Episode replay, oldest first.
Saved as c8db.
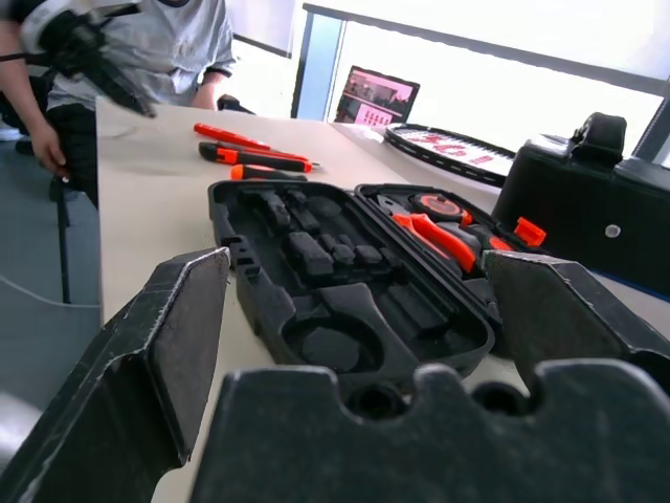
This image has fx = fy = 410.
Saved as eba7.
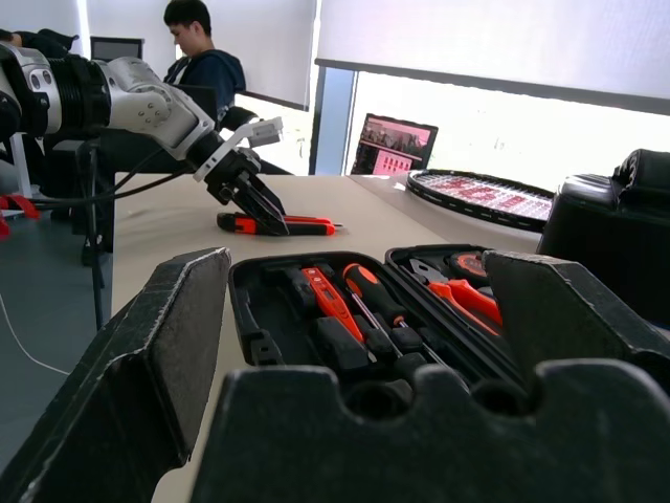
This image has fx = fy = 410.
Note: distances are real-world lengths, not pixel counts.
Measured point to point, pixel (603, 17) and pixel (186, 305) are 780 millimetres apart.
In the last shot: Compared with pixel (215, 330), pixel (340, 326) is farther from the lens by 192 millimetres.
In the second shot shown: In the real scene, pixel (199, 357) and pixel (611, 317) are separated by 69 millimetres, point to point.
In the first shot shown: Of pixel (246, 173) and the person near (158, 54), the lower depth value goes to pixel (246, 173).
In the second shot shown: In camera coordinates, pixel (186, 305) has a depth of 71 millimetres.
